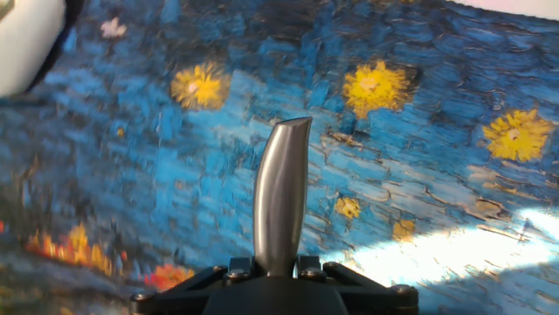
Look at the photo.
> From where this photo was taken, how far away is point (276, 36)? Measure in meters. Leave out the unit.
0.369
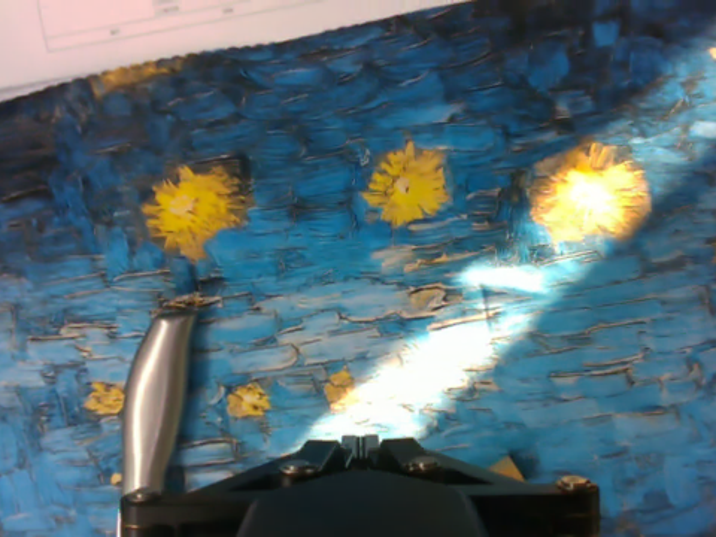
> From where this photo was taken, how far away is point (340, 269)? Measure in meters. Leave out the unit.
0.386
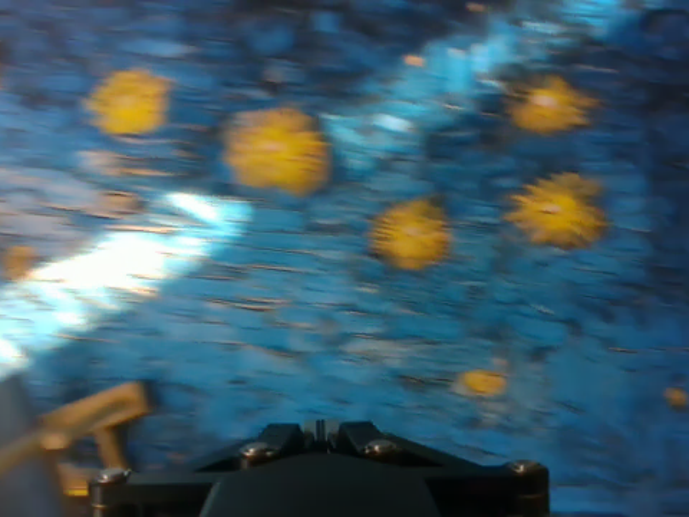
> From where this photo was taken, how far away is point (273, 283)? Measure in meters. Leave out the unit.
0.424
